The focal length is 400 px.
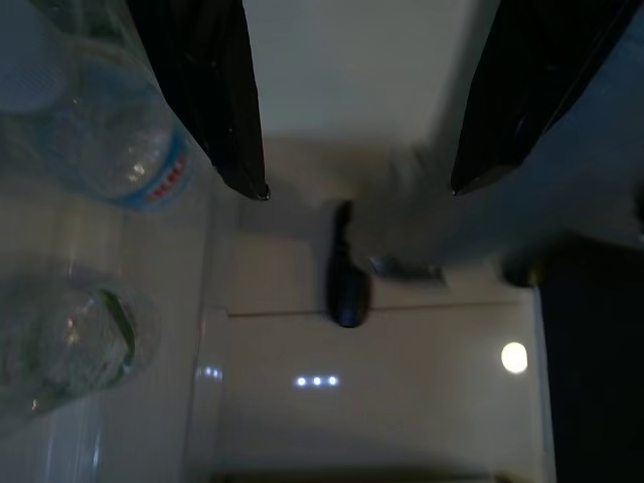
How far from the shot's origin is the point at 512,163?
0.289 feet

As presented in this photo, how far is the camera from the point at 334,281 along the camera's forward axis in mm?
631

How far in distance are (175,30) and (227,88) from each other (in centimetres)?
1.2

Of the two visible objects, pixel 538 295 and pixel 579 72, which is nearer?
pixel 579 72

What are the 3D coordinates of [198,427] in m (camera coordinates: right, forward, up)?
(-0.175, 0.573, -0.262)

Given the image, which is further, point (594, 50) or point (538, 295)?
point (538, 295)

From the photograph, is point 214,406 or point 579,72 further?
point 214,406

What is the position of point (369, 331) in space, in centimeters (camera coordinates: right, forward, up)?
(7.6, 61.9, -13.4)

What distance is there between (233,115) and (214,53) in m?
0.013

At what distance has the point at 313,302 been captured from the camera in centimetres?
61.9

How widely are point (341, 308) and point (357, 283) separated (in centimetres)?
4.6

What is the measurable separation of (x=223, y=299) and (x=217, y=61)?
555mm

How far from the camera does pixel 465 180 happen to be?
108mm

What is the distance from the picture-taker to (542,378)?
63.4cm

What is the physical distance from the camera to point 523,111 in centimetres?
7.7

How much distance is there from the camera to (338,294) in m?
0.623

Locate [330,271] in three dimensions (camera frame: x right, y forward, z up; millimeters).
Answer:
(16, 634, -41)

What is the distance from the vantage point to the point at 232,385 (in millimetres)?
588

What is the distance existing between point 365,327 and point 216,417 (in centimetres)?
25.6

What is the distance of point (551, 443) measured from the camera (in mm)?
630

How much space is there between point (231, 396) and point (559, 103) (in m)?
0.597
